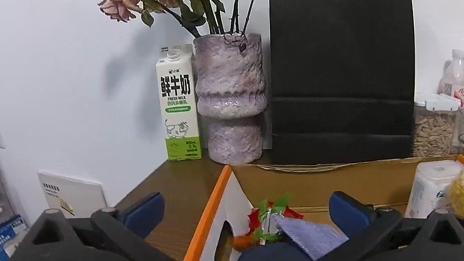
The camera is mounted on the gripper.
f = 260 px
- If the milk carton located at (x=180, y=106) were pushed to the red-green flower located at (x=270, y=210), would it move closer to the viewer or farther from the viewer?
- closer
- So in this shot, is the black paper bag located at (x=341, y=71) right or left of the orange-rimmed cardboard box located at (x=208, y=224)?
- right
- Look at the black paper bag located at (x=341, y=71). Is the orange-rimmed cardboard box located at (x=208, y=224) farther from the camera than that, or closer?
- closer
- Horizontally in the photo, is the path from the dark blue case located at (x=270, y=255) to the milk carton located at (x=180, y=106) to the right or to the left?
- left
